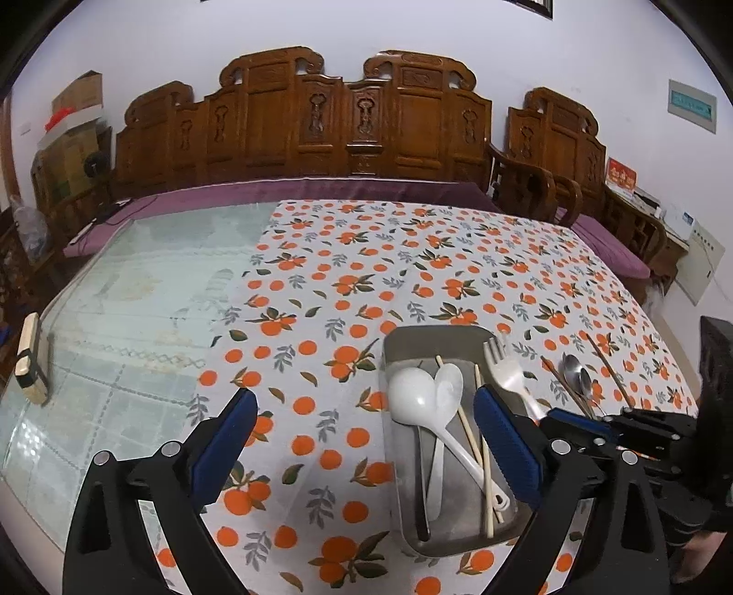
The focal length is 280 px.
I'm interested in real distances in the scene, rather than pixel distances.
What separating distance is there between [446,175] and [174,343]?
124.8 centimetres

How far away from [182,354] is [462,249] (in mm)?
491

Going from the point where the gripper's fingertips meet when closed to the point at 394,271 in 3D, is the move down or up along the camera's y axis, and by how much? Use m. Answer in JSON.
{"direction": "up", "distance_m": 0.096}

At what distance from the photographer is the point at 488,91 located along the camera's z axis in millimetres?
953

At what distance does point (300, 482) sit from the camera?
0.20 m

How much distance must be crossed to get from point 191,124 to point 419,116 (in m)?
1.13

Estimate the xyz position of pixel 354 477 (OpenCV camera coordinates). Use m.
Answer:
(-0.010, 0.142, 0.212)

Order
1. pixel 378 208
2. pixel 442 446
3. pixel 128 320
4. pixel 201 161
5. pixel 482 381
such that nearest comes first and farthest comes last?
pixel 442 446 → pixel 482 381 → pixel 128 320 → pixel 378 208 → pixel 201 161

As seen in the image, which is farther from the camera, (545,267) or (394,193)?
(394,193)

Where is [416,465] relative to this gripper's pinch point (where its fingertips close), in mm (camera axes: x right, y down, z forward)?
(45, 100, 87)

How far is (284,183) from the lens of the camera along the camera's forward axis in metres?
1.06

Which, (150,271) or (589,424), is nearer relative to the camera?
(589,424)

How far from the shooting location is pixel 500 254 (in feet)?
1.63

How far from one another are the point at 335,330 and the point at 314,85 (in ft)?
4.03

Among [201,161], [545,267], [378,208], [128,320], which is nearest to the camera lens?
[128,320]

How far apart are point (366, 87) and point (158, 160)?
114.9cm

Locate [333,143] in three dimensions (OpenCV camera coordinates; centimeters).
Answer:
(-14.4, -75.5, 109.6)

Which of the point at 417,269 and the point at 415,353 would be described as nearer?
the point at 415,353

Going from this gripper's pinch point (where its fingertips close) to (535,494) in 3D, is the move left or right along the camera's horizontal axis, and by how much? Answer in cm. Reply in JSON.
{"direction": "right", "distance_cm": 4.8}

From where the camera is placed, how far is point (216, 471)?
69 mm

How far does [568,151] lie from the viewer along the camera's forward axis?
1.03 metres

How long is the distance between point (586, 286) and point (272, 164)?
128.5cm

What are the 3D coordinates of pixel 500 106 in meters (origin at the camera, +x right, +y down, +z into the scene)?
(0.662, -1.010, 0.993)

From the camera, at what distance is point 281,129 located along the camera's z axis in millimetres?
1053

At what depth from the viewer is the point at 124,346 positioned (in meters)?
0.29

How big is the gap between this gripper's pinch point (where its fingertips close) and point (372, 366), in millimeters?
172

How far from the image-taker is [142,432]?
21.4cm
